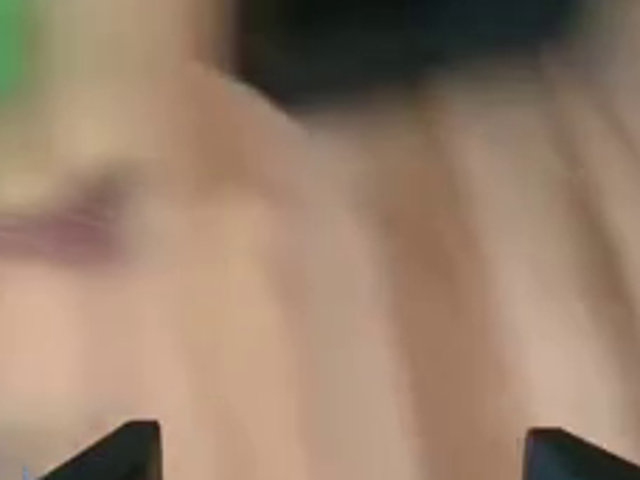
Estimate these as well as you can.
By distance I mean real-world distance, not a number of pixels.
The direct distance between the spot at pixel column 540, row 475 and the spot at pixel column 195, row 414 works out to 27.6 cm.
The real-world distance between the spot at pixel column 18, row 369 and the spot at pixel column 1, row 7 is approximately 19.4 cm.
Of the pair the spot at pixel column 540, row 475 and the spot at pixel column 414, row 245, the one farther out is the spot at pixel column 414, row 245.
The range from the camera to the spot at pixel column 195, row 414 is 36.1 cm.
